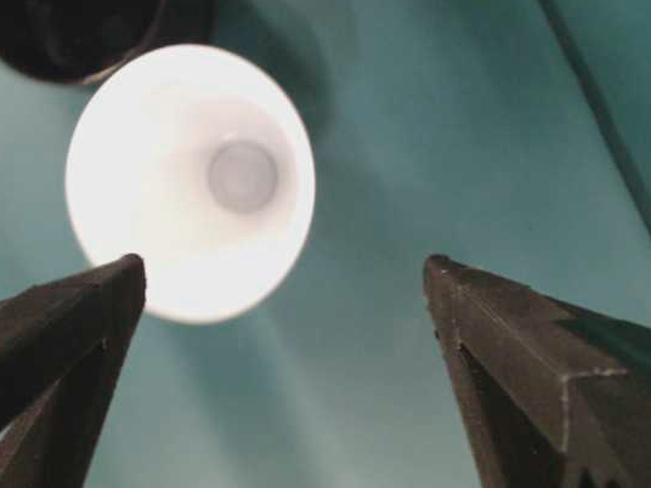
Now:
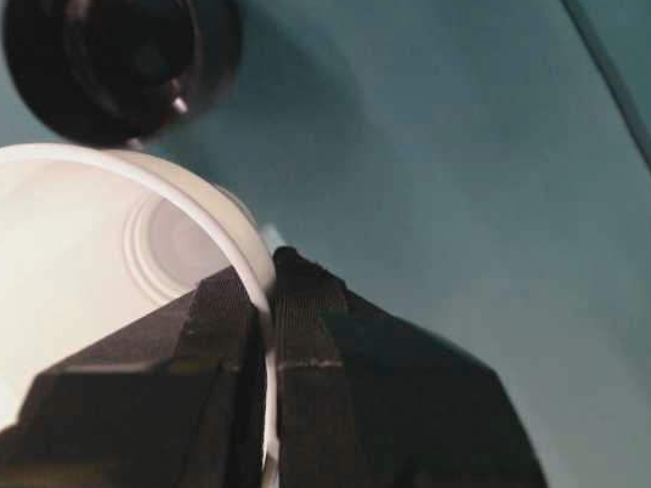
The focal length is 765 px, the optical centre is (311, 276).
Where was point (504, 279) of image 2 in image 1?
hidden
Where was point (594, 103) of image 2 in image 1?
[567, 85]
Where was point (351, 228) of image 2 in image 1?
hidden
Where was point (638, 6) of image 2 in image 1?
out of view
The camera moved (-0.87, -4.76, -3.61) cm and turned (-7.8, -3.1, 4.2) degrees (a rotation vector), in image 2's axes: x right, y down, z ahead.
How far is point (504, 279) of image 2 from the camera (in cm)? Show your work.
Same point in image 1: hidden, so can't triangulate
Estimated depth ≈ 32.7 cm
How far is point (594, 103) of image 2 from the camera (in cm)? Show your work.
Same point in image 1: (567, 85)
Lens distortion: small
With the camera's turn undone = (567, 85) rotated by (7.8, 3.1, -4.2) degrees = (608, -57)
Disparity in y = -57 − 103 = -160 px
Pixels from centre = -57 − 276 = -333 px
Depth = (focal length × move down − pixels from centre × move ahead) / disparity = (765 × (-4.76) − (-333) × (-3.61)) / (-160) = (-3641.4 − 1202.13) / (-160) = -4843.53 / (-160) = 30.3 cm
